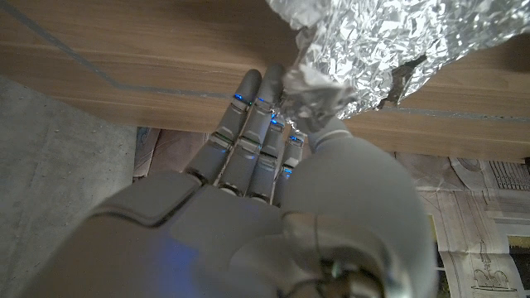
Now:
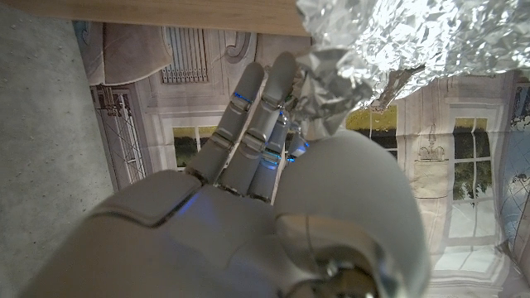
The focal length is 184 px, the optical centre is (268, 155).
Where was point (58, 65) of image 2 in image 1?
[114, 158]
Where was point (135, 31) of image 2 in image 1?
[184, 136]
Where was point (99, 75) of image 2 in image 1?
[144, 168]
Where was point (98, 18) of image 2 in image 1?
[158, 126]
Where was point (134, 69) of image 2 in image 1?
[175, 164]
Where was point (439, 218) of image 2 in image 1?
out of view
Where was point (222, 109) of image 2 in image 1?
hidden
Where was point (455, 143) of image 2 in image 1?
[517, 270]
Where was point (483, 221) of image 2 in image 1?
out of view
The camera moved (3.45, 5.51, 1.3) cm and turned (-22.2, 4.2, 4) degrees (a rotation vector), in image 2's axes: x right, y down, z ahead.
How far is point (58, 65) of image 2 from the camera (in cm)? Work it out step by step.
In image 1: (114, 158)
Lens distortion: small, but non-square pixels can throw off triangulation
Depth by eye ~ 49.9 cm
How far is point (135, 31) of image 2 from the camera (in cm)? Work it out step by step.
In image 1: (184, 136)
Lens distortion: small, but non-square pixels can throw off triangulation
Depth by eye ~ 48.5 cm
